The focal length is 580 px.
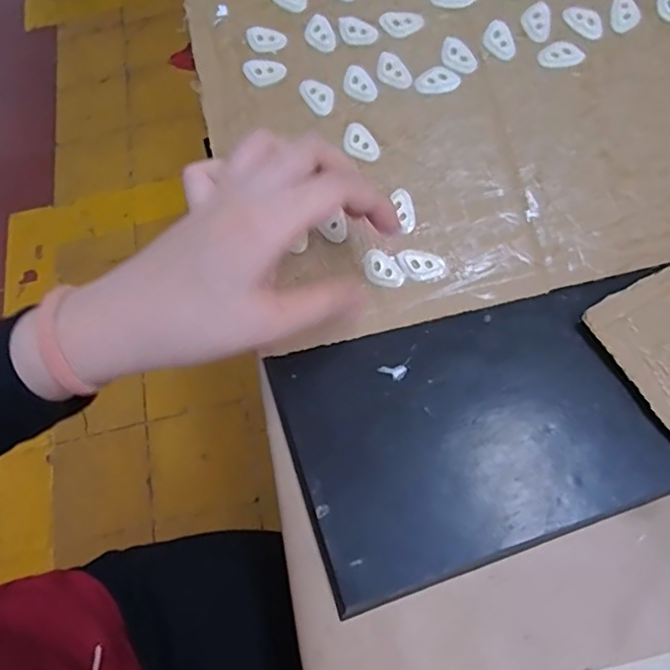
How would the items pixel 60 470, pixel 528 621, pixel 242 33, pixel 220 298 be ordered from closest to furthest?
pixel 220 298, pixel 528 621, pixel 242 33, pixel 60 470

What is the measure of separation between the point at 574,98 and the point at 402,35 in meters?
0.11

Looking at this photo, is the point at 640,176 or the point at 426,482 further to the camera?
the point at 640,176

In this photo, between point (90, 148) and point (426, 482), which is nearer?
point (426, 482)

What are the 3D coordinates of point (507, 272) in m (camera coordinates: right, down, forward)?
(0.095, -0.034, 0.320)

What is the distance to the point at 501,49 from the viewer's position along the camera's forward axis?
34.5cm

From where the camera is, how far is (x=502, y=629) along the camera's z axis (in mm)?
277

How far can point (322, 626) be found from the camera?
284mm

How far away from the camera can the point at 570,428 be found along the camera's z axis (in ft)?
0.94

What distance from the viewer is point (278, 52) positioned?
36.2cm

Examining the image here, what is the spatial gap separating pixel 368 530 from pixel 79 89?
5.020 feet

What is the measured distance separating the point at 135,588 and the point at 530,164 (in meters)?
0.43

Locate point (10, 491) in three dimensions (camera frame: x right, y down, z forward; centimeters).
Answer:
(-61.6, 29.6, 110.8)

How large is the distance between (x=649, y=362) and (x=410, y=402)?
0.390ft

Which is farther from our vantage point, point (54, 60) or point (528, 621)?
point (54, 60)

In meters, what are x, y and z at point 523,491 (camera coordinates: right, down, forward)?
(0.089, 0.074, 0.276)

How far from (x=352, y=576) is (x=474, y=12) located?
0.33 meters

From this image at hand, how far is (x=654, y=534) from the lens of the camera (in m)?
0.28

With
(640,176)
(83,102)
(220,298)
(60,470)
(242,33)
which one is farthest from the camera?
(83,102)

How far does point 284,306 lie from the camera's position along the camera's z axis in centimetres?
26.0

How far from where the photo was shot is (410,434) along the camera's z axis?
0.970ft

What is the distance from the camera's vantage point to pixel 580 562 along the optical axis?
0.930ft

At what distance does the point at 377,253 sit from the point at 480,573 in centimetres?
17.4
